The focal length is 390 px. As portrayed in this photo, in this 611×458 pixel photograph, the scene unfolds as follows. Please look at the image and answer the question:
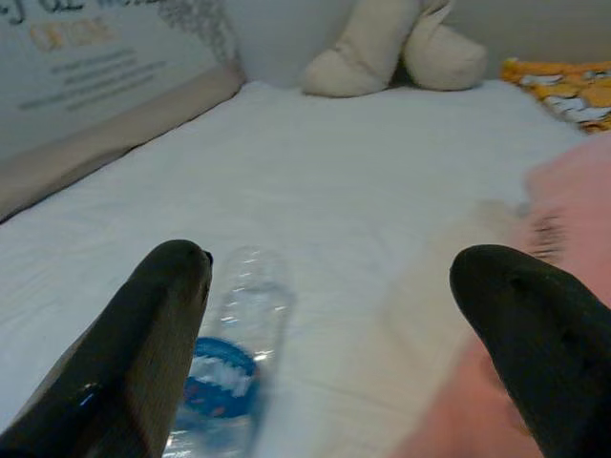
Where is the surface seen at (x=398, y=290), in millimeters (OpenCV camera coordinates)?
(83, 58, 346)

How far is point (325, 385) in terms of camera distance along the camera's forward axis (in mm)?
268

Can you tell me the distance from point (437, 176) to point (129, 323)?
0.540 m

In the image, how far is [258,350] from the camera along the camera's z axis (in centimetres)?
29.9

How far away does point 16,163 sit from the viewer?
0.550 m

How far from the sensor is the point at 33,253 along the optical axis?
17.57 inches

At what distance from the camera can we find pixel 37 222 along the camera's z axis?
0.512m

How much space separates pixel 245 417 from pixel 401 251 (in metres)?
0.232

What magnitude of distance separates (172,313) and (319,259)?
32.5 centimetres

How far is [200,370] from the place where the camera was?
225 millimetres

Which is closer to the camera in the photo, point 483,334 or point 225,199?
point 483,334

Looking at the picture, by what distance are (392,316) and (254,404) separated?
5.13 inches

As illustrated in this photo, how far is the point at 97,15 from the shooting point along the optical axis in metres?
0.709

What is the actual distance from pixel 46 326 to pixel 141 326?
0.350m

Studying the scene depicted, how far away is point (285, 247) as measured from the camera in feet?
1.372

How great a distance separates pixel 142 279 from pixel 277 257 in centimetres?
32.8

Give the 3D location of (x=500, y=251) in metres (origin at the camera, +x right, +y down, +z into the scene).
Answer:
(0.046, 0.006, 0.092)

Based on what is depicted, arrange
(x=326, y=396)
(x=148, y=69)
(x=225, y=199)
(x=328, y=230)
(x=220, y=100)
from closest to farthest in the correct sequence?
(x=326, y=396)
(x=328, y=230)
(x=225, y=199)
(x=148, y=69)
(x=220, y=100)

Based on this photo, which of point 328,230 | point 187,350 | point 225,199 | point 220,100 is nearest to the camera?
point 187,350

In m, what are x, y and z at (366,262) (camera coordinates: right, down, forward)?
(0.060, 0.037, 0.385)

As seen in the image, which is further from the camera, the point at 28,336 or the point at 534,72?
the point at 534,72

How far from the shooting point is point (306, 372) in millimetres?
279

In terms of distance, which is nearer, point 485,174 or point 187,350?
point 187,350
